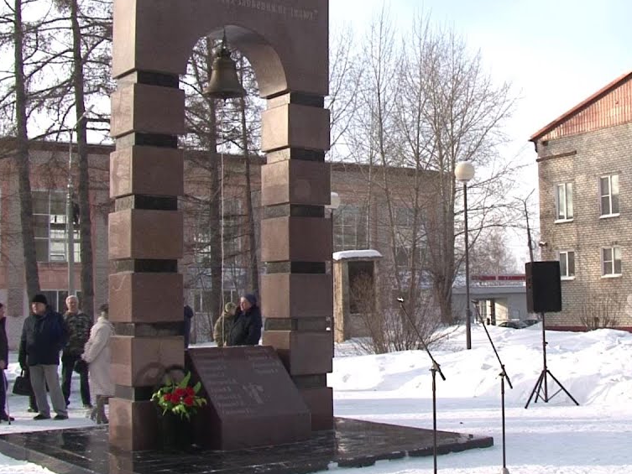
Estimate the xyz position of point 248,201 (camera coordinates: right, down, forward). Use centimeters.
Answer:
(-207, -109, 2992)

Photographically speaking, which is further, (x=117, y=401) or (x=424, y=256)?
(x=424, y=256)

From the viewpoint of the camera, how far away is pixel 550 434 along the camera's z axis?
1094cm

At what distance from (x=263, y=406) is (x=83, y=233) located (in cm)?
1490

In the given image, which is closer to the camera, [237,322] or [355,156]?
[237,322]

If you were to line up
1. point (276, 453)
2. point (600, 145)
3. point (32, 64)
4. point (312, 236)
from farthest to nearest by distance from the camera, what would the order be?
point (600, 145), point (32, 64), point (312, 236), point (276, 453)

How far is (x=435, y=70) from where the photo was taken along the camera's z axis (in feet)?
124

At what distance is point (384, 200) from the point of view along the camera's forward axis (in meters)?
39.3

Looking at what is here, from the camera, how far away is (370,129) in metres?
38.6

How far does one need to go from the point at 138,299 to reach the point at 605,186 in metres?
29.4

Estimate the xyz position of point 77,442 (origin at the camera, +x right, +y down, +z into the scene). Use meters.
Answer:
(-2.52, 2.18, 10.39)

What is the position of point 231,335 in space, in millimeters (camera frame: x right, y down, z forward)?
(-1302, 1511, 14962)

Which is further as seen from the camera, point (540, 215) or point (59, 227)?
point (59, 227)

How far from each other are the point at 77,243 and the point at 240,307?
3488 centimetres

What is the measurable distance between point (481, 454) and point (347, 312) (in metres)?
18.0

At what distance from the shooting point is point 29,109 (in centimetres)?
2271

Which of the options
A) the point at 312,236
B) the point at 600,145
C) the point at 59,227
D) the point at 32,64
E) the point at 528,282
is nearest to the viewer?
the point at 312,236

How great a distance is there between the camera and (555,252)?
38.7m

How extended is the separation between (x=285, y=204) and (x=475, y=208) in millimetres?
27347

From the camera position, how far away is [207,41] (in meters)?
24.8

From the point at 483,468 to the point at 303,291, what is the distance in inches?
138

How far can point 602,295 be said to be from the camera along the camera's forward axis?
36.4 m

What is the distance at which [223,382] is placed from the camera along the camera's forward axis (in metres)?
10.3
